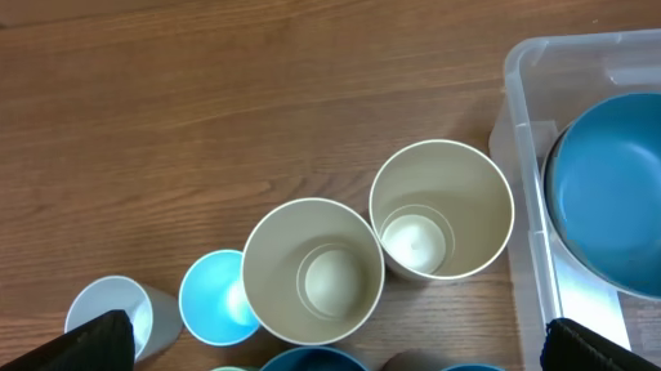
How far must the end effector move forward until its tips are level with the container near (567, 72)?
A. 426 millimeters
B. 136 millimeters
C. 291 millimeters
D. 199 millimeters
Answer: C
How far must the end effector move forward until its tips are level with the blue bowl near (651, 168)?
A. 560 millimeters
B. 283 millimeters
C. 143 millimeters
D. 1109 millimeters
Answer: B
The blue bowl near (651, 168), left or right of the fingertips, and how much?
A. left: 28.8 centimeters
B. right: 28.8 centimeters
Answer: B
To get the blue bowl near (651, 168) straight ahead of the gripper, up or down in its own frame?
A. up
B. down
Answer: B
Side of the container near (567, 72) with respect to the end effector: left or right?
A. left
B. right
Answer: B
